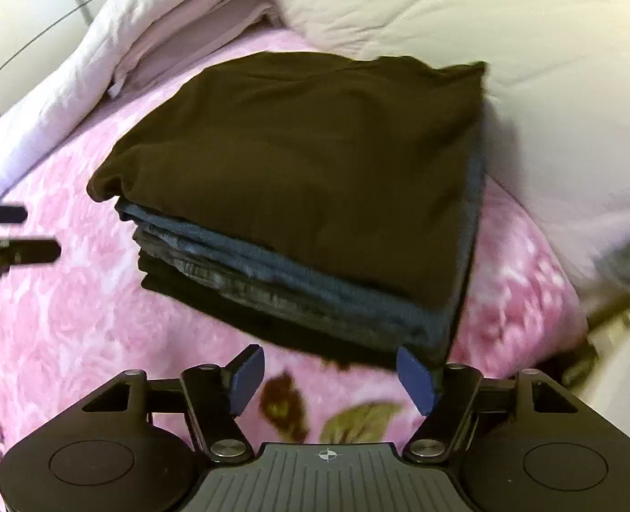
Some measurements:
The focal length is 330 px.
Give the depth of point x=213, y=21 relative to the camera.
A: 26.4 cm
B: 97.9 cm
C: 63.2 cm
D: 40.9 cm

C

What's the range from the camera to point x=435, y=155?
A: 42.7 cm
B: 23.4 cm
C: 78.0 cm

B

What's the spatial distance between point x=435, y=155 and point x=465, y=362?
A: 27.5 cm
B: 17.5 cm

B

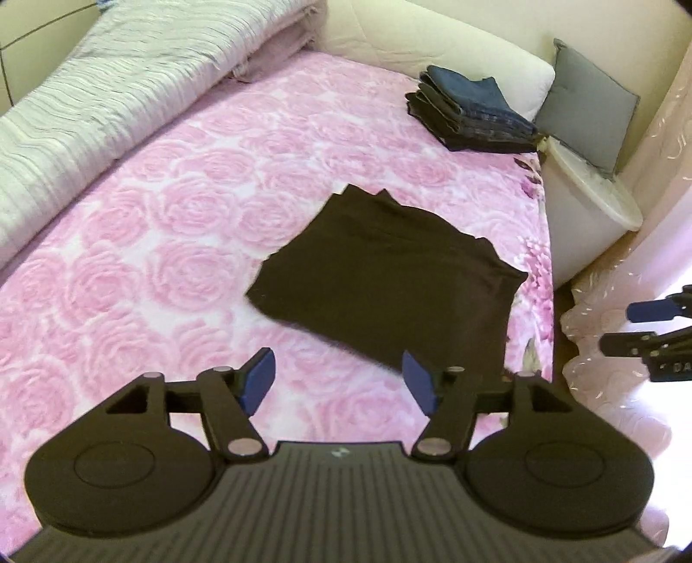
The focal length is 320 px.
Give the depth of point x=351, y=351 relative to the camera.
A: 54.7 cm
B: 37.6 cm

B

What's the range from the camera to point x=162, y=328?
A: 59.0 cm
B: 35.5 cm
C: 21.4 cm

B

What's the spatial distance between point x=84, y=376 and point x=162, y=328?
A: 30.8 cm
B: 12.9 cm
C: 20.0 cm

B

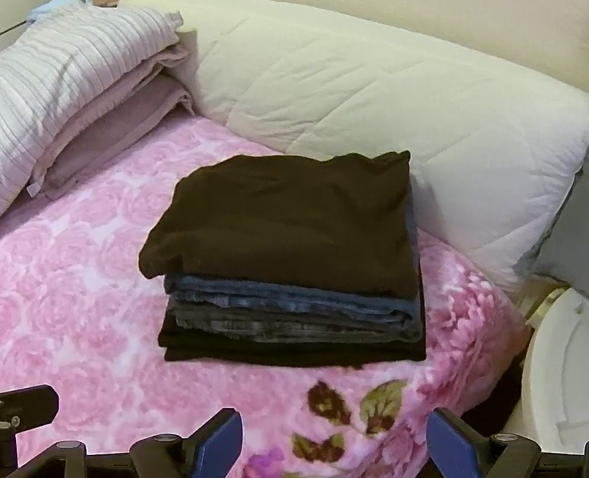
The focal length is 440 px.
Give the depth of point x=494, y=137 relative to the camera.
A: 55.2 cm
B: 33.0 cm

A

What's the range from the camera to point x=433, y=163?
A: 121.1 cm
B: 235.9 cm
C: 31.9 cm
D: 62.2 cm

D

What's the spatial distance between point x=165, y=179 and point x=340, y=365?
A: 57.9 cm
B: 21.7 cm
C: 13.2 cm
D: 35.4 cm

A

